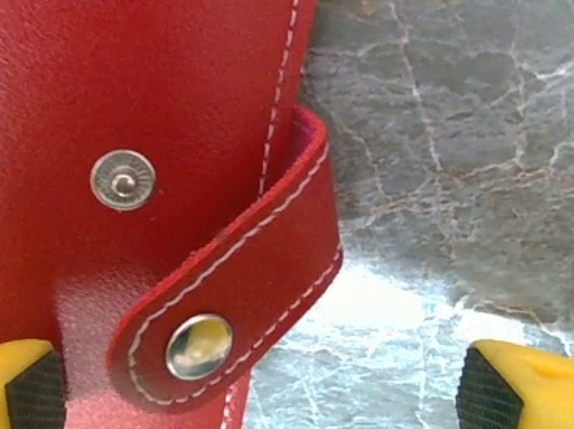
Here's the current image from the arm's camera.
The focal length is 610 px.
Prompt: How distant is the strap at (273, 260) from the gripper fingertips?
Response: That's about 1.9 centimetres.

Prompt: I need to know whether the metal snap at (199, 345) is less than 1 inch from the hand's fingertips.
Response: yes

